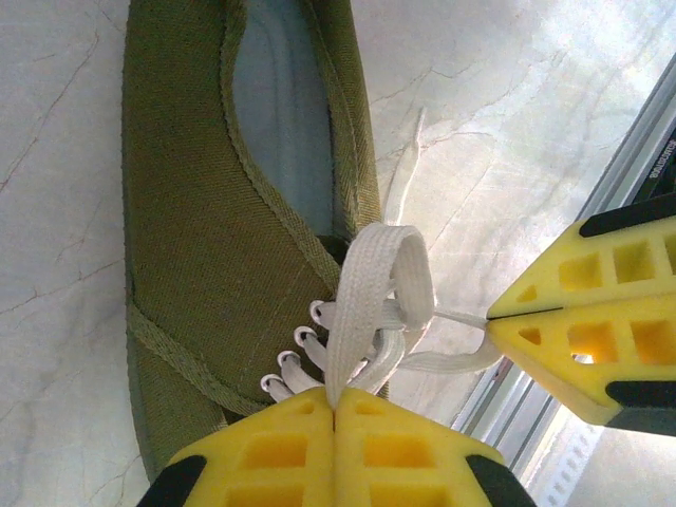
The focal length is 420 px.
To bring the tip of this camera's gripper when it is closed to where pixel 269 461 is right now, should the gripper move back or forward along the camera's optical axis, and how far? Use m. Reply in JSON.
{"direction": "back", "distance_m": 0.020}

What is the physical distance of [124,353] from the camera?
6.37 inches

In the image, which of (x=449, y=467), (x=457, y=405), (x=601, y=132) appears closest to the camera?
(x=449, y=467)

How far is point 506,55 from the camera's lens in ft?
0.806

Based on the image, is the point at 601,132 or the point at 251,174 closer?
the point at 251,174

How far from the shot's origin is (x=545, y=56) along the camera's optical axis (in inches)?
10.35

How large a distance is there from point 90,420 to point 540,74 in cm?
30.7

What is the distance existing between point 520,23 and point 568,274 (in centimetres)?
20.5

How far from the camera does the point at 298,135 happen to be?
0.588 ft

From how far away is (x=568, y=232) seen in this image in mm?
115

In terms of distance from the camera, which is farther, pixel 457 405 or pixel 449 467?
pixel 457 405

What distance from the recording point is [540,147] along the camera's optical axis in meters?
0.271

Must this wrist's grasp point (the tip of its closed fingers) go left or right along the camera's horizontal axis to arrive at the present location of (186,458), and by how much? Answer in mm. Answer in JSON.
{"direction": "left", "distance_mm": 23}

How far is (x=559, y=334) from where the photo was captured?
4.18 inches

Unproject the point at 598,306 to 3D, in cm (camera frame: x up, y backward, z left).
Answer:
(-1.3, -10.2, -6.6)

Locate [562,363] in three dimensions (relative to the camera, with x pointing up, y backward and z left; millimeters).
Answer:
(-27, -103, -58)

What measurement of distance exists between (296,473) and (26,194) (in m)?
0.138

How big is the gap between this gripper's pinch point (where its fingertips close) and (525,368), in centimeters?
5.9

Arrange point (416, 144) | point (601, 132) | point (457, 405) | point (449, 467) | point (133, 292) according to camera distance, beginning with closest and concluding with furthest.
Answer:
point (449, 467) < point (133, 292) < point (416, 144) < point (457, 405) < point (601, 132)

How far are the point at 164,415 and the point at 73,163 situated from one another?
0.094m

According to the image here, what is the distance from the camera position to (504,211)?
26.0cm

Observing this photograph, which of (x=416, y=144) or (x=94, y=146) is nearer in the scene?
(x=94, y=146)

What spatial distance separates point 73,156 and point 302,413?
128 millimetres

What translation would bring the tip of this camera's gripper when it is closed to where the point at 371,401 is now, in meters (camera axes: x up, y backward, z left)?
(0.006, 0.011, -0.007)

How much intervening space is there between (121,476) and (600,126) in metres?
0.363

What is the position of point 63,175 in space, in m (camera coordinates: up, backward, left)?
(0.028, -0.145, 0.095)

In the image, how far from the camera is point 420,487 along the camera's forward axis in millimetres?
59
